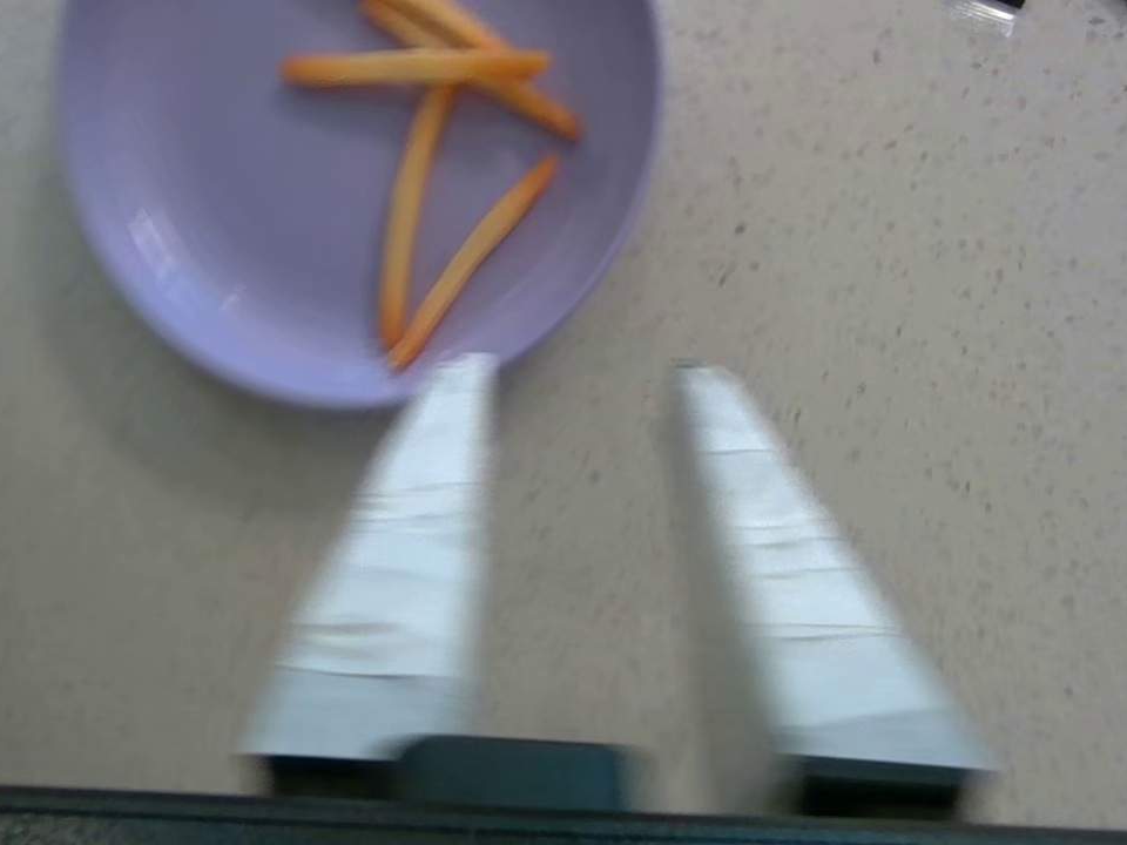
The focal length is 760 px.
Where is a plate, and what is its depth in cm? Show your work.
Location: (243, 210)
Edge pixels: (75, 204), (640, 204)
Span in pixels = 640 - 75 = 565 px
Actual span: about 18.5 cm
Distance = focal length * actual span / span in pixels = 760 * 18.5 / 565 = 24.9 cm
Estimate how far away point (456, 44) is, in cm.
25.2
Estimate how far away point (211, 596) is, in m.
0.282
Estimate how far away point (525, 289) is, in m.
0.251
